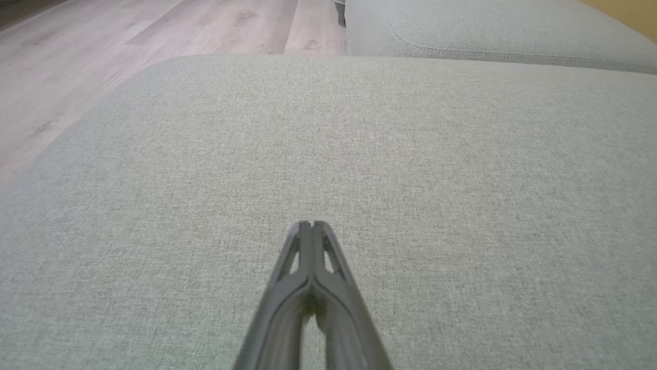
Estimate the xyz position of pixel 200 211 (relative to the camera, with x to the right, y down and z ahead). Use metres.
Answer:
(-0.079, 0.016, 0.194)

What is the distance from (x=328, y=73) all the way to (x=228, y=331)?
282 millimetres

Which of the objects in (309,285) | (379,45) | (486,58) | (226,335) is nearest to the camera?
(309,285)

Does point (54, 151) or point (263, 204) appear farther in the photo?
point (54, 151)

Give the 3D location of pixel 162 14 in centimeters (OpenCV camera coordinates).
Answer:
(-91.9, -94.6, 178.1)

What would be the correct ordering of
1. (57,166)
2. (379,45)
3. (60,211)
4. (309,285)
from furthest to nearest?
1. (379,45)
2. (57,166)
3. (60,211)
4. (309,285)

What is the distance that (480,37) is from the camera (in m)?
0.572

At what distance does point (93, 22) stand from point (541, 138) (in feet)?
6.981

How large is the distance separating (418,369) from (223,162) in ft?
0.573

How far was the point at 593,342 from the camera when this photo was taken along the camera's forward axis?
0.485ft

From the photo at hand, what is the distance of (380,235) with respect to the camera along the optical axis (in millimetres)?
184

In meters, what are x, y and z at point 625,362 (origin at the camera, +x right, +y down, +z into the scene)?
(0.136, 0.081, 0.142)

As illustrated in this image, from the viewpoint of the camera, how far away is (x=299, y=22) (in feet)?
5.768

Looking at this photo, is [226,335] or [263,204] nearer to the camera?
[226,335]

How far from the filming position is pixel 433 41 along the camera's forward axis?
57.1 centimetres

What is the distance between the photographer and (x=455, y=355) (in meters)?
0.142

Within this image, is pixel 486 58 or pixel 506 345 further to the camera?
pixel 486 58

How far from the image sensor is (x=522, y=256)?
0.585ft

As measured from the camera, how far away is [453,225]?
0.192 m

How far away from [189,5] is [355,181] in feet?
7.156

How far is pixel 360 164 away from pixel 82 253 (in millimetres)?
179

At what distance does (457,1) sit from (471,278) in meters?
0.684

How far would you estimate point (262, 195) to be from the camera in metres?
0.204
